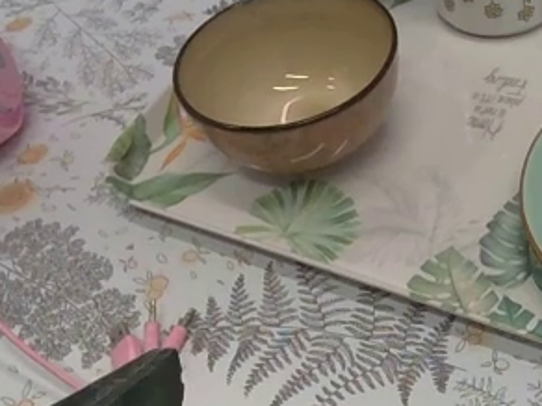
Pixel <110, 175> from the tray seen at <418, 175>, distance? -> 19.0 centimeters
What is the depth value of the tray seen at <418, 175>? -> 42.6 centimeters
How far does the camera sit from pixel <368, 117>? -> 40.0 centimeters
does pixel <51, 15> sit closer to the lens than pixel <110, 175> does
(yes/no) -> no
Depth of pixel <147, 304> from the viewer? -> 42.1 centimeters
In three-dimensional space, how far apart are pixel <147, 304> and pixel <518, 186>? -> 22.0 centimeters
